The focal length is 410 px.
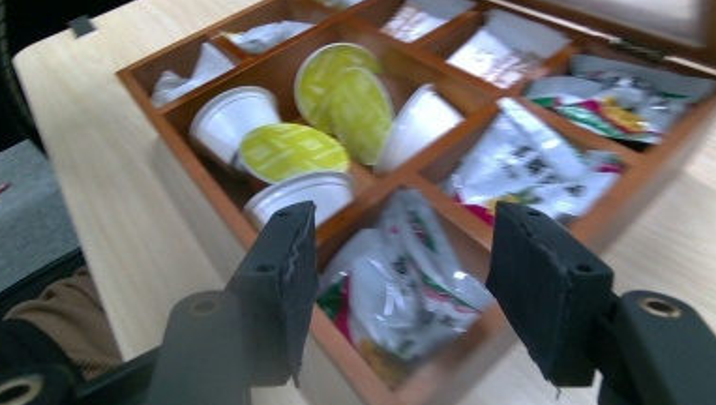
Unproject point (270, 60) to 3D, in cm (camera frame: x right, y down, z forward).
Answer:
(-5.0, -8.2, 23.8)

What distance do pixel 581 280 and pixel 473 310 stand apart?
71 millimetres

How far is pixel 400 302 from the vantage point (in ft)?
0.464

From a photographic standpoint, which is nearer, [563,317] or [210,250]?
[563,317]

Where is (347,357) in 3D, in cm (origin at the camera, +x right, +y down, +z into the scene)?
(-0.3, 4.3, 11.2)

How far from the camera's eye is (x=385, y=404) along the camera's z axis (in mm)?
103

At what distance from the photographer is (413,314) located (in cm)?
14.0

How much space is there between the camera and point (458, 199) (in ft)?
0.555

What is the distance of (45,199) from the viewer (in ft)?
4.044

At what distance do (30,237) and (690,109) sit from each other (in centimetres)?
145.0

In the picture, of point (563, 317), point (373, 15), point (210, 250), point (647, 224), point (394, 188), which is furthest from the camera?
point (373, 15)

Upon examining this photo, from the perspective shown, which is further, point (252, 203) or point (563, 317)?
point (252, 203)

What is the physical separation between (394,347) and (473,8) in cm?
19.8

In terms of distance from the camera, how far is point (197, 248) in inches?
8.72

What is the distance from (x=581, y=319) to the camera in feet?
0.231

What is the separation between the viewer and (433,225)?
149 mm

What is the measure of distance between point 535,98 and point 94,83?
0.354 m

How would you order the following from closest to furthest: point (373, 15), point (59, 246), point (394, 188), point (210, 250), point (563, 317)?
point (563, 317), point (394, 188), point (210, 250), point (373, 15), point (59, 246)

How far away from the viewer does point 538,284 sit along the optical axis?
0.261 ft

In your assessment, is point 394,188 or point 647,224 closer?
point 394,188

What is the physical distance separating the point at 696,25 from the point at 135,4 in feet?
1.630

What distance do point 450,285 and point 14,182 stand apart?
161.7 centimetres

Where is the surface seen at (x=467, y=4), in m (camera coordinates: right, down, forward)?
(0.065, -0.117, 0.240)
